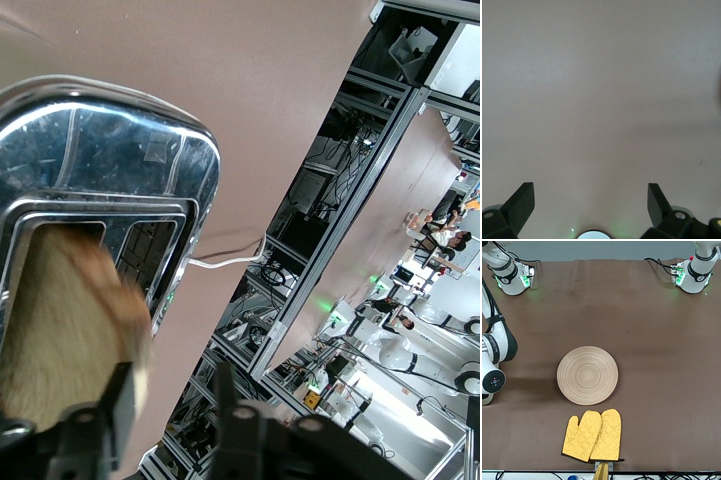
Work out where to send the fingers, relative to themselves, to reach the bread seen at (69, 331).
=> 0.045 meters to the left / 0.021 meters up / 0.005 meters forward
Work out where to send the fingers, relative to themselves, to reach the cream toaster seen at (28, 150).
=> 0.047 meters to the left / 0.094 meters up / 0.024 meters back
